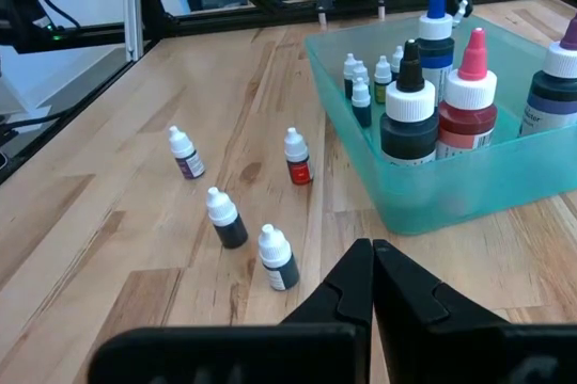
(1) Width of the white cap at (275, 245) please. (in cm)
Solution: About 1.8cm.
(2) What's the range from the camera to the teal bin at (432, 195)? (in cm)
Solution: Approximately 20.8cm.
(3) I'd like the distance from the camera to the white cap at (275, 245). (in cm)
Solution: Maybe 19.6cm.
